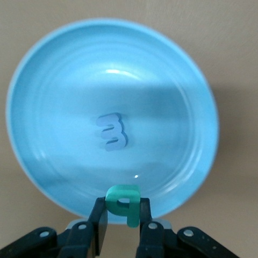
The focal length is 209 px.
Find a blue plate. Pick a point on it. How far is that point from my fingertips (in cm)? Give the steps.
Where the fingertips would meet: pixel (122, 210), depth ~ 16.4 cm
Blue plate: pixel (37, 91), depth ~ 20.0 cm
Ahead = object depth - fingertip depth = 20.0 - 16.4 = 3.6 cm
Right of the fingertips ~ -8.4 cm
Down from the fingertips ~ -10.1 cm
Distance = sqrt(ahead**2 + right**2 + down**2) = sqrt(3.6**2 + (-8.4)**2 + (-10.1)**2) = 13.6 cm
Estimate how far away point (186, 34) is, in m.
0.182
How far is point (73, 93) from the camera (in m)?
0.204
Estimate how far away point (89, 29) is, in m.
0.170
